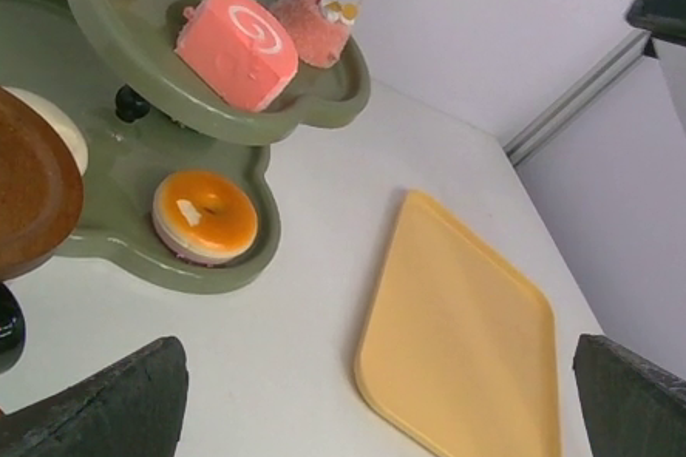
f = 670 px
Is the orange-glazed donut at (204, 215) broader than 10 cm? Yes or no?
Answer:
no
Is it left or right that the orange-glazed donut at (204, 215) needs to move in order to be horizontally centred in the image?
Answer:
right
